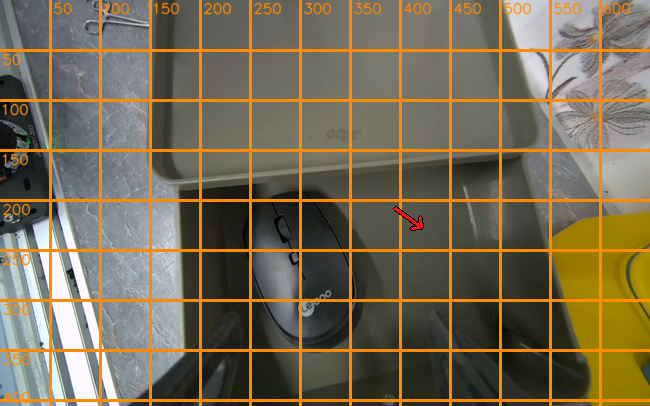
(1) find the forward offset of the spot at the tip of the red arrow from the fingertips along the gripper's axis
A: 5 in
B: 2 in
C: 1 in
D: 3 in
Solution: D
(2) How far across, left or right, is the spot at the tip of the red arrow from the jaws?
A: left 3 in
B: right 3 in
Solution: B
